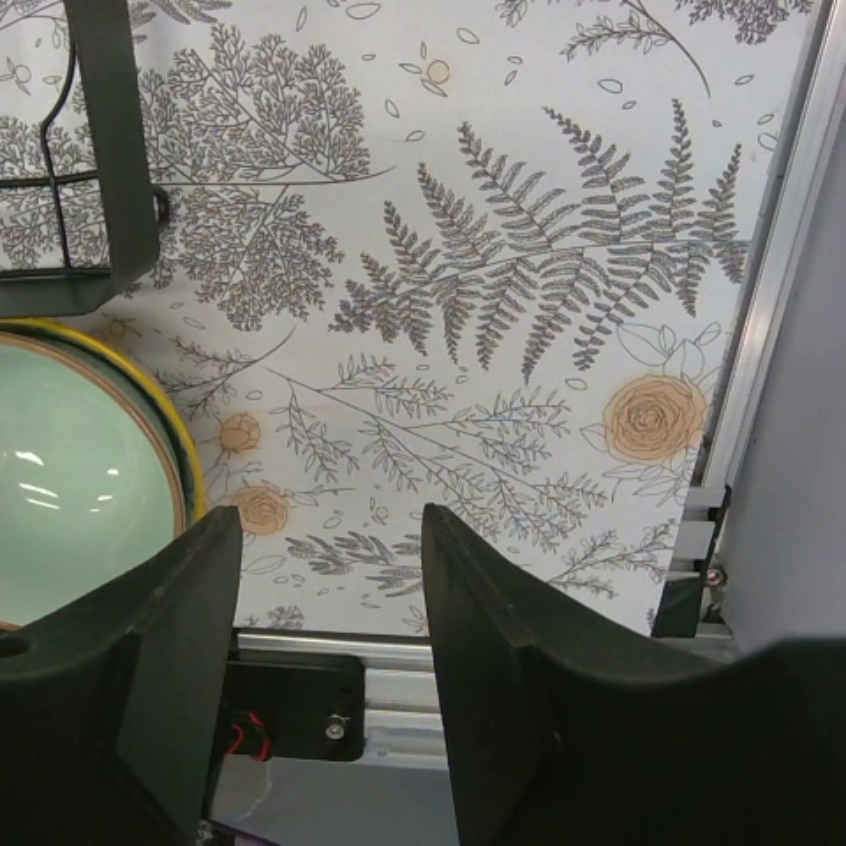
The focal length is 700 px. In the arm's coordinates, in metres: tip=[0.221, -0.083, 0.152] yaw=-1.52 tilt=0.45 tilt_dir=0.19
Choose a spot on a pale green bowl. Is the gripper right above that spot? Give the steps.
Pale green bowl: pixel (9, 466)
Where the gripper would land: (357, 333)
Gap right in the picture ≈ -0.132 m
Gap up in the picture ≈ -0.043 m
Picture right, in the arm's axes = (cos(yaw), sin(yaw)) = (cos(-1.52), sin(-1.52)) = (0.051, -0.999)
Picture up, in the arm's axes = (-sin(yaw), cos(yaw)) = (0.999, 0.051)
Move = gap right · picture right + gap up · picture up = -0.132 · (0.051, -0.999) + (-0.043) · (0.999, 0.051) = (-0.050, 0.130) m
Goal = tip + move = (0.221, -0.083) + (-0.050, 0.130) = (0.171, 0.047) m
Distance to move = √((-0.050)² + 0.130²) = 0.139 m
Lined up (within 0.02 m)? 0.139 ≥ 0.02, so no
